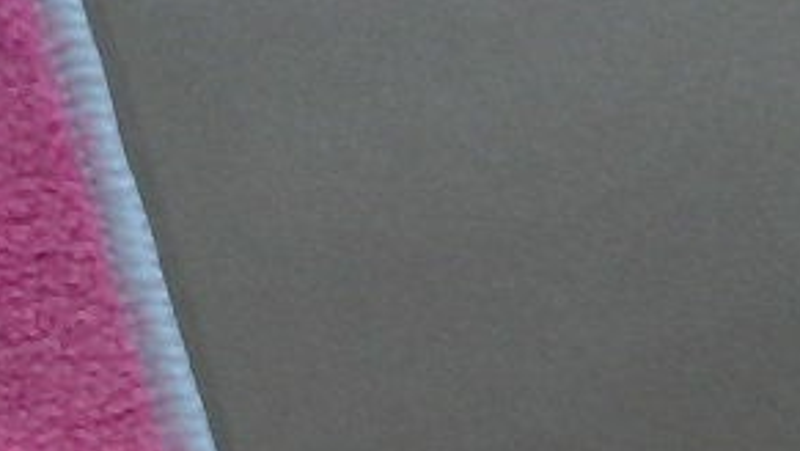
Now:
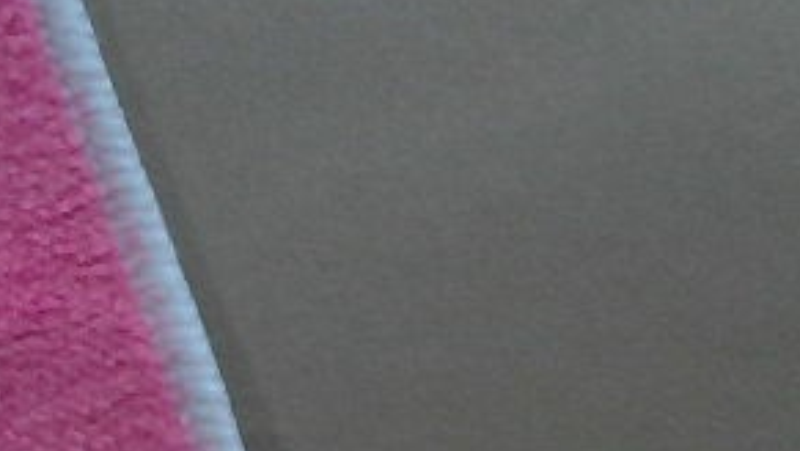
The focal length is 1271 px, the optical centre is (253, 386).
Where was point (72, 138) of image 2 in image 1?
[127, 344]
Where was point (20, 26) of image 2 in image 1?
[84, 232]
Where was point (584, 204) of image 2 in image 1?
[614, 447]
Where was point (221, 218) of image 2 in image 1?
[264, 432]
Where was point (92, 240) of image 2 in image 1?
[138, 443]
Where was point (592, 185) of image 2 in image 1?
[623, 429]
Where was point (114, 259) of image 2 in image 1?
out of view
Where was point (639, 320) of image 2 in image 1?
out of view
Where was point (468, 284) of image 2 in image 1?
out of view
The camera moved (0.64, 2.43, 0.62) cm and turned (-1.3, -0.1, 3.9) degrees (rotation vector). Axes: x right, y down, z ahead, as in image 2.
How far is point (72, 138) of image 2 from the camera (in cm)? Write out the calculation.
Same point in image 1: (127, 344)
Lens distortion: small
Corrected for the turn = (127, 344) rotated by (1.3, 0.1, -3.9) degrees = (126, 324)
Parallax in y = 324 - 138 = 186 px
Pixels from centre = 324 - 386 = -62 px
Depth = (focal length · move down - pixels from centre · move ahead) / parallax = (1271 · 2.43 - (-62) · 0.62) / 186 = (3088.53 - (-38.44)) / 186 = 3126.97 / 186 = 16.8 cm
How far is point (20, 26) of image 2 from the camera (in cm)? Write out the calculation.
Same point in image 1: (84, 232)
Lens distortion: small
Corrected for the turn = (84, 232) rotated by (1.3, 0.1, -3.9) degrees = (75, 215)
Parallax in y = 215 - 26 = 189 px
Pixels from centre = 215 - 386 = -171 px
Depth = (focal length · move down - pixels from centre · move ahead) / parallax = (1271 · 2.43 - (-171) · 0.62) / 189 = (3088.53 - (-106.02)) / 189 = 3194.55 / 189 = 16.9 cm
